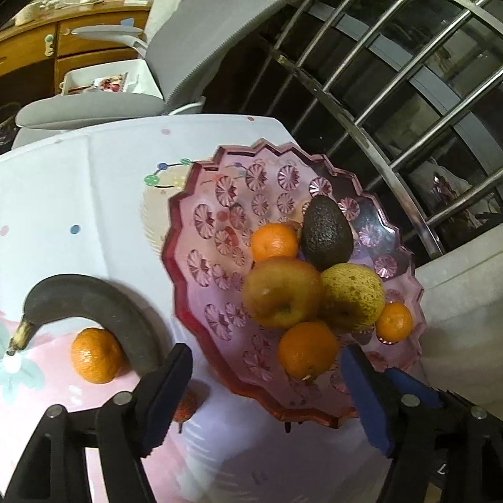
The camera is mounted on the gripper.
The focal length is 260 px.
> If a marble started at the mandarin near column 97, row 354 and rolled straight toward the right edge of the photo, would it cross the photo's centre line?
yes
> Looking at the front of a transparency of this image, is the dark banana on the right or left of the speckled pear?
left
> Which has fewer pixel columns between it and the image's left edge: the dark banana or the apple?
the dark banana
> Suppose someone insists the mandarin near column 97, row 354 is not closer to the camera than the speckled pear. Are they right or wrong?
wrong
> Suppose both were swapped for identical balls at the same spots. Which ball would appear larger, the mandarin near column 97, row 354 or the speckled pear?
the mandarin
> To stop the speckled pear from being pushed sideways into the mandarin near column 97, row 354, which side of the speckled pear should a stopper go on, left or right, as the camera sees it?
left
